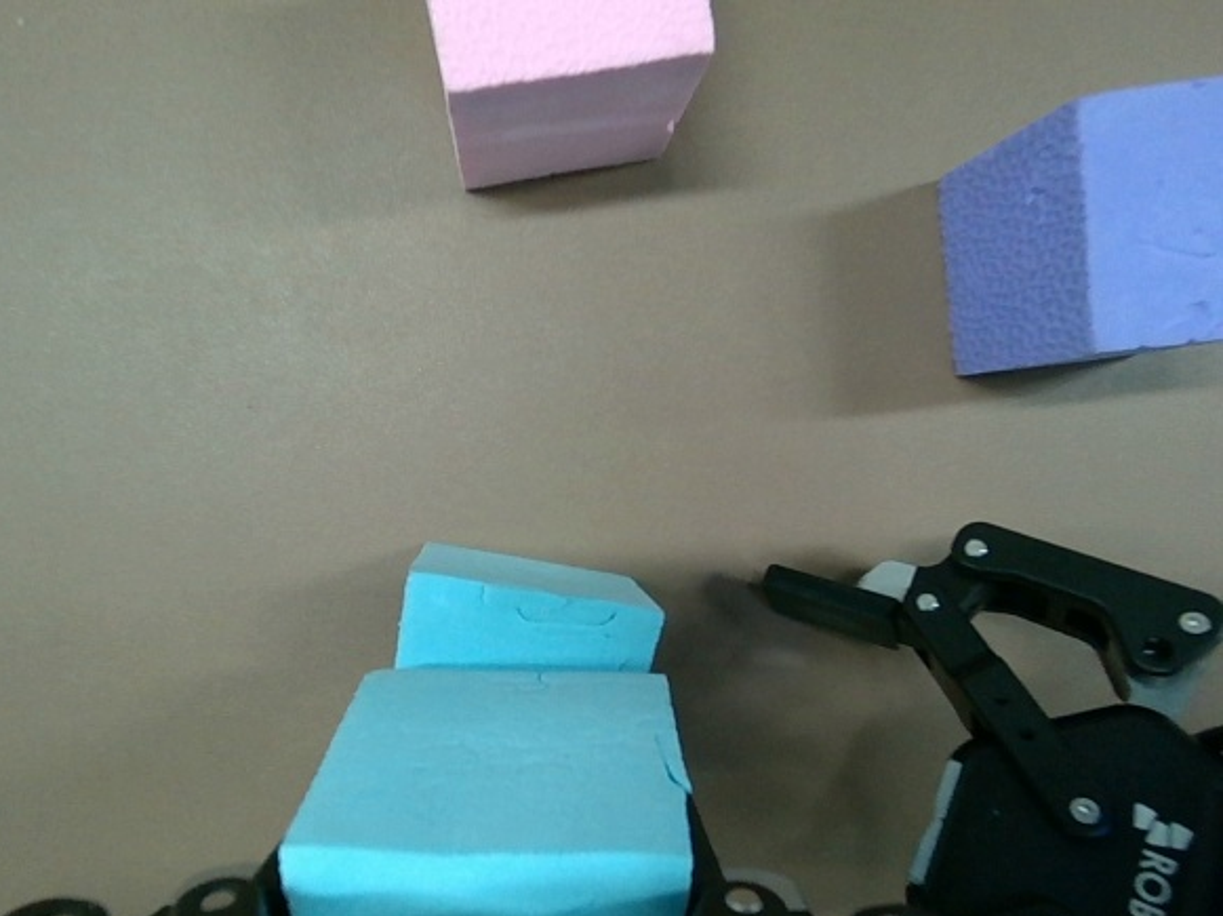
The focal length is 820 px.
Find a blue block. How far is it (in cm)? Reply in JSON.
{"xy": [487, 851], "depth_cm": 11.3}
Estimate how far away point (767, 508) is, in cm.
24.9
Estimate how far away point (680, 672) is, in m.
0.252
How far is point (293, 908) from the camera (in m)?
0.114
